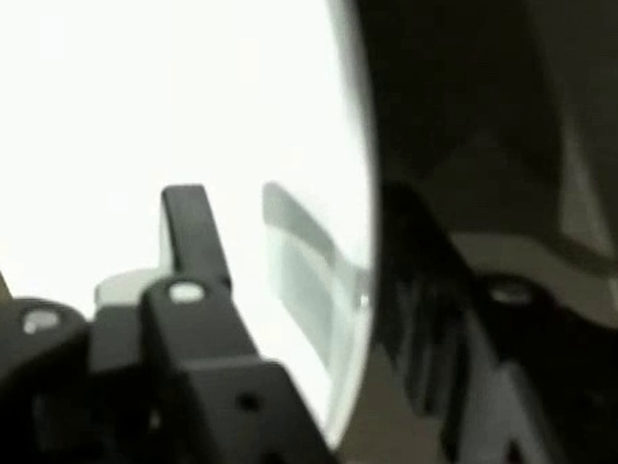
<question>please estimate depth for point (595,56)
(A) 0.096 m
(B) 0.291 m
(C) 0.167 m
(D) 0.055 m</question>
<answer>C</answer>
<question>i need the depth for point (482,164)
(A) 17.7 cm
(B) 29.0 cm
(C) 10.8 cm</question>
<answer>A</answer>
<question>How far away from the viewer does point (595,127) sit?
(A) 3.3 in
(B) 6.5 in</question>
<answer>B</answer>
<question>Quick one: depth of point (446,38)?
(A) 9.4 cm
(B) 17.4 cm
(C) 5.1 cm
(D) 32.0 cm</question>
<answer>B</answer>
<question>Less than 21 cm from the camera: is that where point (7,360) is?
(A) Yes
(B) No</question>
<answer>A</answer>
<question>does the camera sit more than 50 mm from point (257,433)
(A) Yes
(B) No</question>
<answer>A</answer>
